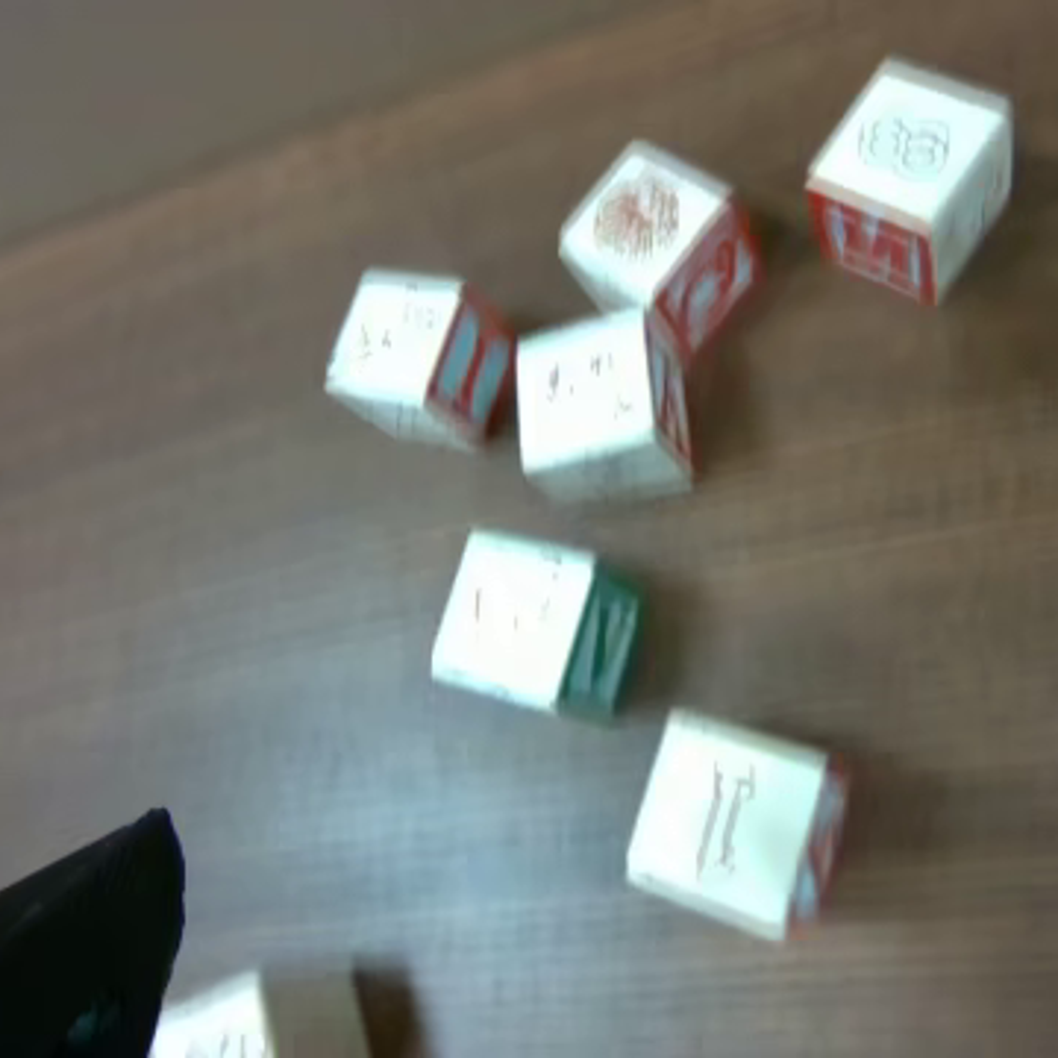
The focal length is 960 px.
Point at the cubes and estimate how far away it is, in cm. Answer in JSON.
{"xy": [730, 824], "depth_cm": 16.6}
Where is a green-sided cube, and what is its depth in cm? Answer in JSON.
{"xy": [533, 624], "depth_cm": 19.0}
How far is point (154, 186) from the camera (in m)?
0.322
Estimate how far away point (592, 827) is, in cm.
20.5
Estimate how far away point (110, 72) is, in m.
0.280
